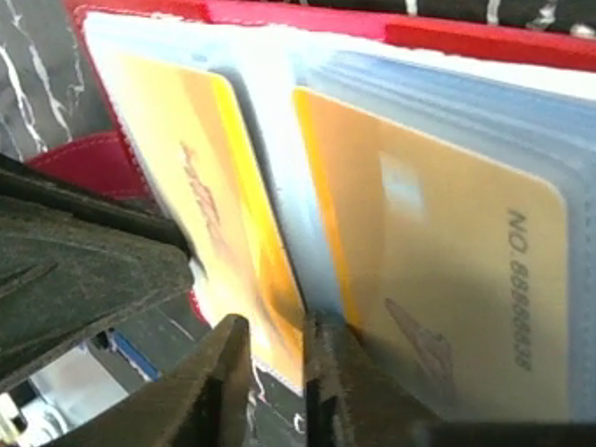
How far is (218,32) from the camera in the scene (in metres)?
0.121

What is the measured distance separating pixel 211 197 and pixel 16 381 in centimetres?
7.2

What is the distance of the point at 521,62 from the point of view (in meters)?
0.080

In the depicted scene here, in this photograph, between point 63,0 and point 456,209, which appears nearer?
point 456,209

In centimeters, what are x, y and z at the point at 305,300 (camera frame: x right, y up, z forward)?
(0.2, -1.6, 14.1)

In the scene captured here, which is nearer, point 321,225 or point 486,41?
point 486,41

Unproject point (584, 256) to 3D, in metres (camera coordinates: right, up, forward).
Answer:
(0.031, -0.004, 0.074)

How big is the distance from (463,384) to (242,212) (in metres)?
0.058

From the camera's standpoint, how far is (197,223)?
167mm

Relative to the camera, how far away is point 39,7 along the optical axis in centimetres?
20.0

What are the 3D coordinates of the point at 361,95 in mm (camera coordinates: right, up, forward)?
(9, 17, 95)

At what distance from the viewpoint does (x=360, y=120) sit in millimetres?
96

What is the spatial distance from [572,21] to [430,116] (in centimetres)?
1.9

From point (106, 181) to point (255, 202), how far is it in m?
0.082

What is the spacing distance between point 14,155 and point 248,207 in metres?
0.211

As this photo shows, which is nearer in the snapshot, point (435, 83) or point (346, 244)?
point (435, 83)

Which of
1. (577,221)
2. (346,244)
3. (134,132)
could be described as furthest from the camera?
(134,132)

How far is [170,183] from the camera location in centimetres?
16.6

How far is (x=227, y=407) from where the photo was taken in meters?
0.122

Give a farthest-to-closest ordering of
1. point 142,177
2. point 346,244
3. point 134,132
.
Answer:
point 142,177 > point 134,132 > point 346,244

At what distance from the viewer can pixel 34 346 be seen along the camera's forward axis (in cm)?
17.4

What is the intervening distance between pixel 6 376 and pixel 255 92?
0.103 m

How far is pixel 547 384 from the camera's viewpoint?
9.0cm
